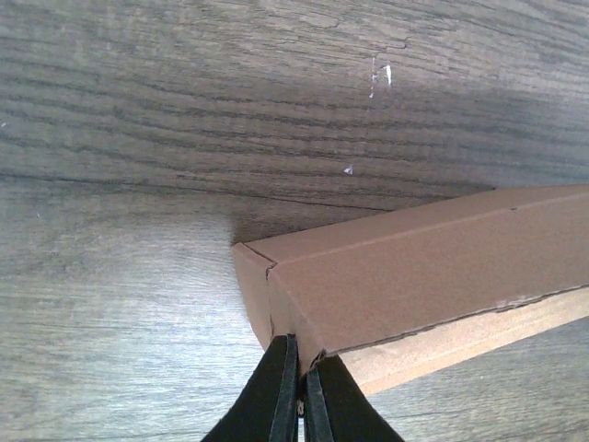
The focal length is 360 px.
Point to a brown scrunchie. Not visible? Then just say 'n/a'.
n/a
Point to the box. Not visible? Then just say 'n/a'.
(x=414, y=276)
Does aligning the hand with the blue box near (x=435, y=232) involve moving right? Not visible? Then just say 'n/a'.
n/a
